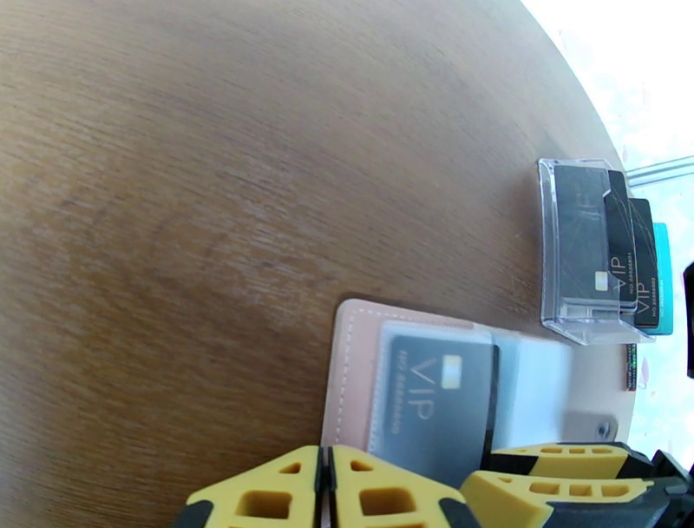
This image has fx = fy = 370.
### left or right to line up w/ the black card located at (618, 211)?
Right.

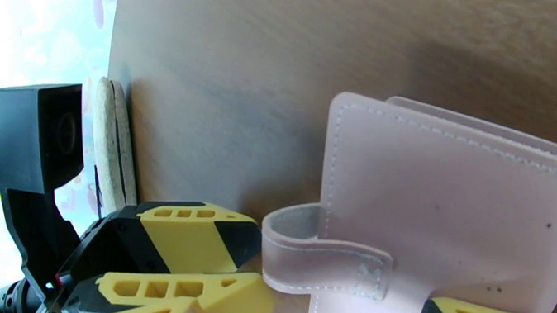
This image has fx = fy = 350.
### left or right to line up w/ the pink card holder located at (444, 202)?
Right.

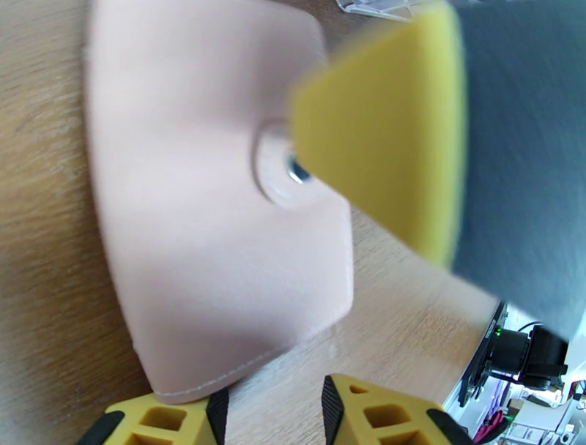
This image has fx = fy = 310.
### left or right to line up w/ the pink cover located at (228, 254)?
Left.

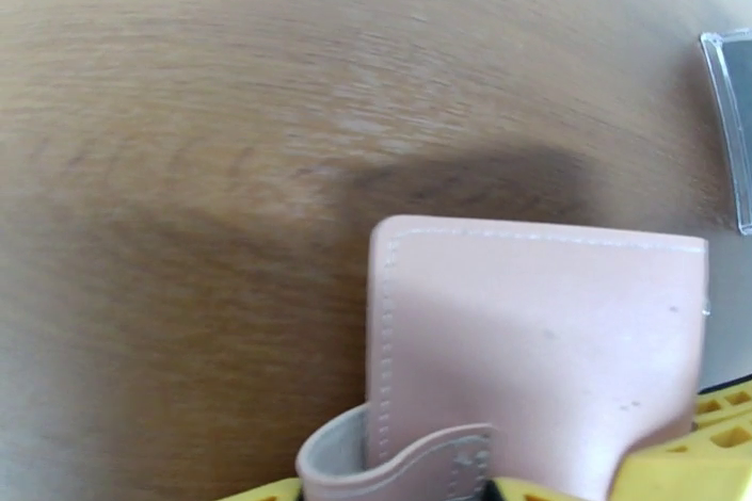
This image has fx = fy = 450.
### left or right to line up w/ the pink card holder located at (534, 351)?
Right.

